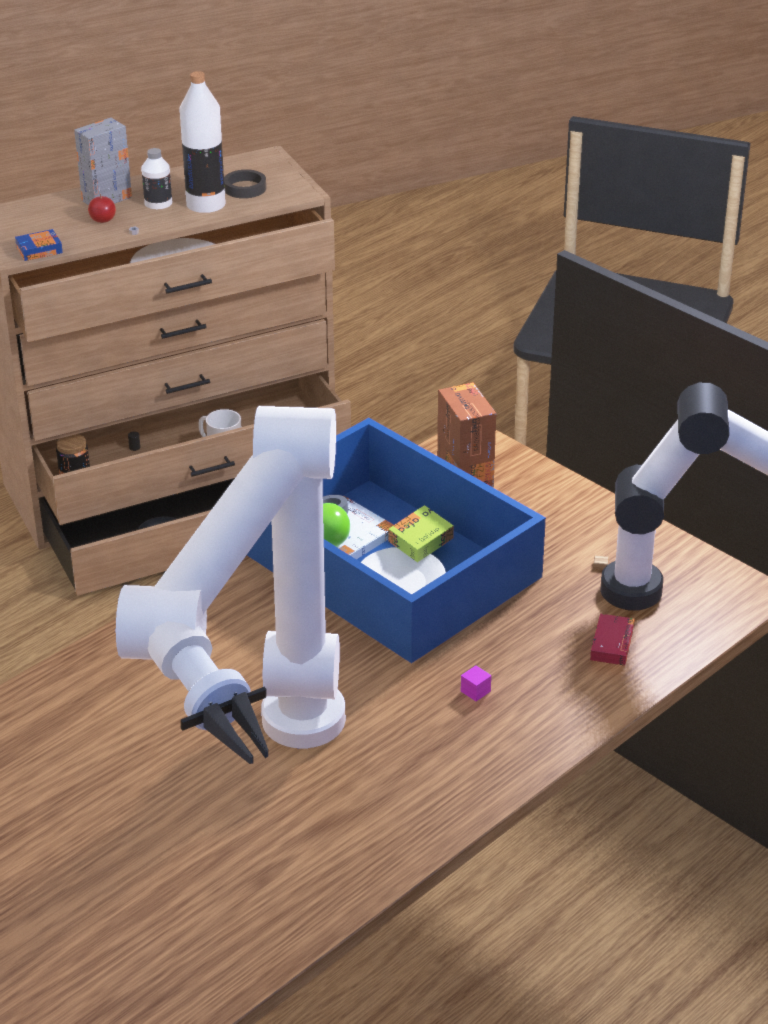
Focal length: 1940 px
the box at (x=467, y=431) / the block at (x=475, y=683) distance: 1.7 ft
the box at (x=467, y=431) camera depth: 10.5 ft
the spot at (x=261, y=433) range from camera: 8.3 ft
